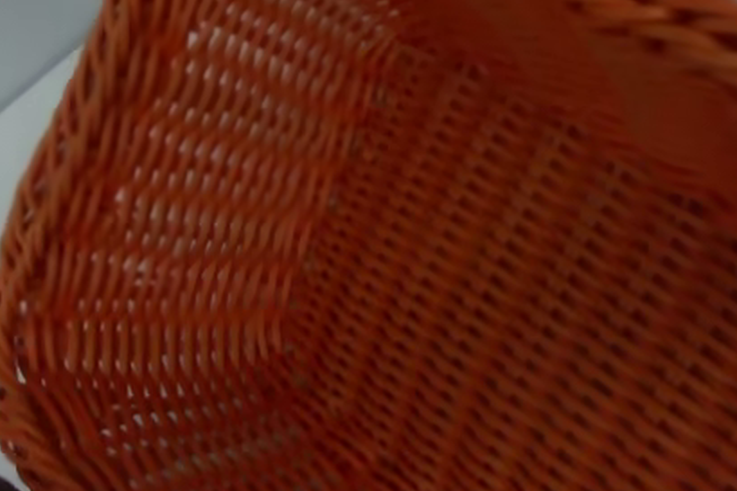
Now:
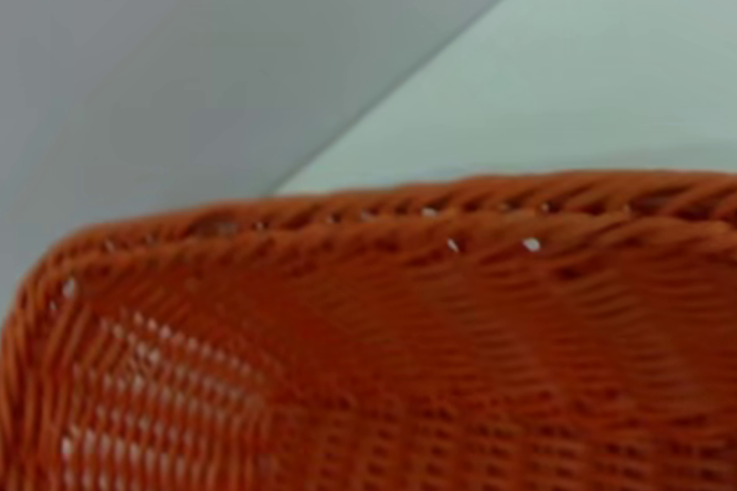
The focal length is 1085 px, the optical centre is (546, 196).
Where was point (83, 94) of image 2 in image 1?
out of view
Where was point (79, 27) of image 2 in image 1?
out of view
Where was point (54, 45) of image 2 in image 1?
out of view
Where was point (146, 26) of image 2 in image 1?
out of view
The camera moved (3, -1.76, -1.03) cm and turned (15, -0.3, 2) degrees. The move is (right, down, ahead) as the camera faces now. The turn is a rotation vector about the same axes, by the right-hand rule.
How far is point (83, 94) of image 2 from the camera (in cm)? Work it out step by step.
Match in image 1: out of view, so can't triangulate
Depth by eye ~ 36.8 cm
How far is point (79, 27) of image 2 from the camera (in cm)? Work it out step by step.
Match in image 1: out of view, so can't triangulate
Depth by eye ~ 34.9 cm
